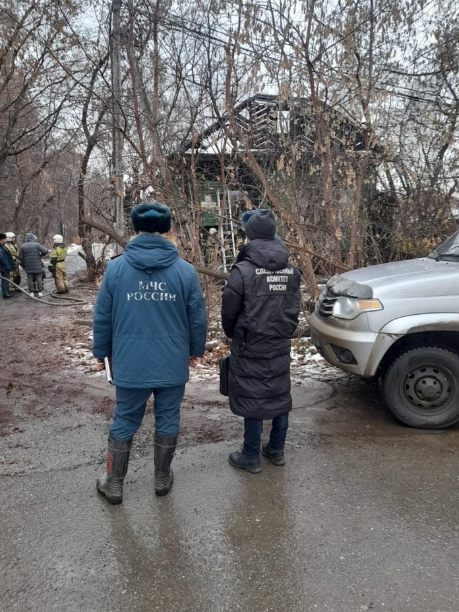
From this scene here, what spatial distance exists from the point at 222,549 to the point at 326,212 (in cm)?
585

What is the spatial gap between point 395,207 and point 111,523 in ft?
23.7

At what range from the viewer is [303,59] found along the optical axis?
7017 mm

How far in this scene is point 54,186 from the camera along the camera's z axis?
16670 millimetres

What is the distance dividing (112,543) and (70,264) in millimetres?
25126

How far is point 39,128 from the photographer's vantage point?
567 inches

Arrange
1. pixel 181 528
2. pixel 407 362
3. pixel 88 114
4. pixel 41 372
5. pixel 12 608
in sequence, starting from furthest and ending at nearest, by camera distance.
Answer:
1. pixel 88 114
2. pixel 41 372
3. pixel 407 362
4. pixel 181 528
5. pixel 12 608

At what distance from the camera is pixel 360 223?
24.4 ft

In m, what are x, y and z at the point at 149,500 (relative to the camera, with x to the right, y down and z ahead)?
(-0.55, 1.35, 3.03)

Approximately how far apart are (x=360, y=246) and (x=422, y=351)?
12.4 ft

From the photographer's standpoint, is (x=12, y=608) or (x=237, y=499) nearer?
(x=12, y=608)

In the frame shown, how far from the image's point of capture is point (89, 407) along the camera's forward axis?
188 inches

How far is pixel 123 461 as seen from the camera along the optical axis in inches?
118

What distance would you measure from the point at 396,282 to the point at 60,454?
329cm

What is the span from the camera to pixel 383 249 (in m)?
7.70

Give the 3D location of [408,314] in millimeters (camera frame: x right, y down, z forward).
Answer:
(1564, 75, 3864)

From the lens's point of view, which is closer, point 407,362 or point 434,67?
point 407,362

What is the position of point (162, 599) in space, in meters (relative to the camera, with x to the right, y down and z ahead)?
(-0.34, 1.48, 2.20)

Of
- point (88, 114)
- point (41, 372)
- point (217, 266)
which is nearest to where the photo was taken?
point (41, 372)

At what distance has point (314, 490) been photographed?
10.3 ft

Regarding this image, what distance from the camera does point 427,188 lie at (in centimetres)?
777

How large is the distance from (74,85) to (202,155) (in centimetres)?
456

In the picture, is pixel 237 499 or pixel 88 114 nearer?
pixel 237 499
